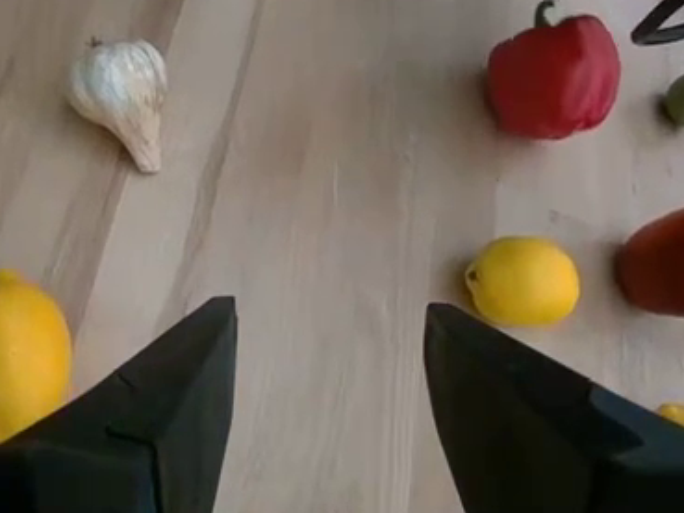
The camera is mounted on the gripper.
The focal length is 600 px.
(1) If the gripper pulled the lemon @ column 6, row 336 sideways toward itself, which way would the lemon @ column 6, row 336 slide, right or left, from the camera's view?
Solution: Right
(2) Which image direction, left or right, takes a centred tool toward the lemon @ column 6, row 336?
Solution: Left
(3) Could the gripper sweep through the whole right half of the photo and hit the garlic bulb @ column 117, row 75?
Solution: No
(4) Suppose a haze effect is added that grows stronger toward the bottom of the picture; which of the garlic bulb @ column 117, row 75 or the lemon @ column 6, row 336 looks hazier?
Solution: The lemon
